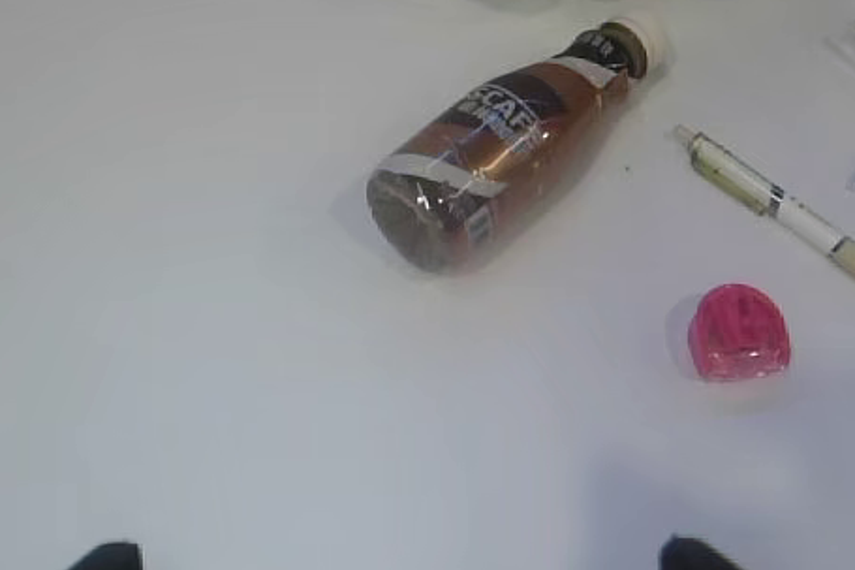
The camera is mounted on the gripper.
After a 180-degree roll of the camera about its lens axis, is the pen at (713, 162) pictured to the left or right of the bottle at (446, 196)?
Left.
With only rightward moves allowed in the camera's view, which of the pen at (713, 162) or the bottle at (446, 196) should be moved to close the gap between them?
The bottle.
